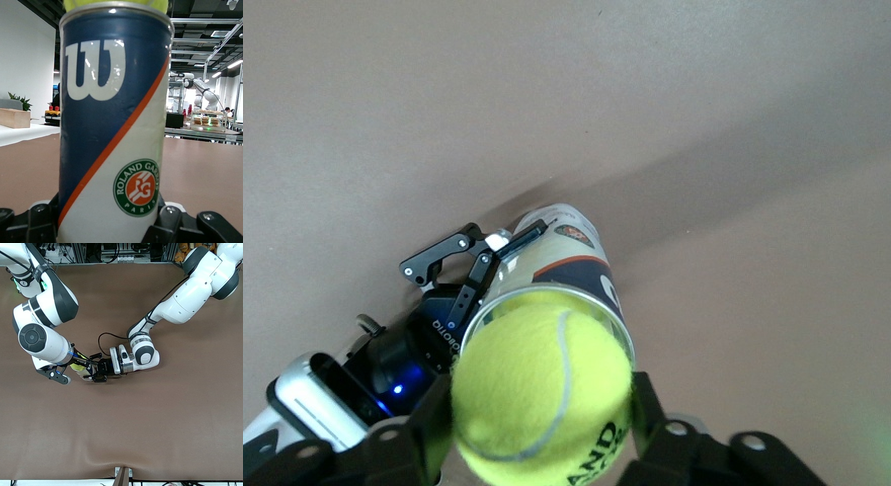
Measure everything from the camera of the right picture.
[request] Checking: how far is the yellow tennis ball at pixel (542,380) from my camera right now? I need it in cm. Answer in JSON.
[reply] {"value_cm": 12.7}
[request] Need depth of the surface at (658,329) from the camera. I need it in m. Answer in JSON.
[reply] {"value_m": 0.405}
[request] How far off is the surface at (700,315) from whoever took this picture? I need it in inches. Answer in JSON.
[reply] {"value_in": 15.7}
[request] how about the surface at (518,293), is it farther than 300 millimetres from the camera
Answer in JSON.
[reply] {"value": false}
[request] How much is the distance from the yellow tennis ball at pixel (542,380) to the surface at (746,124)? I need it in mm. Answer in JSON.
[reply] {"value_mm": 302}
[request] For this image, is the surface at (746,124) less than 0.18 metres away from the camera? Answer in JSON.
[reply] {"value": false}
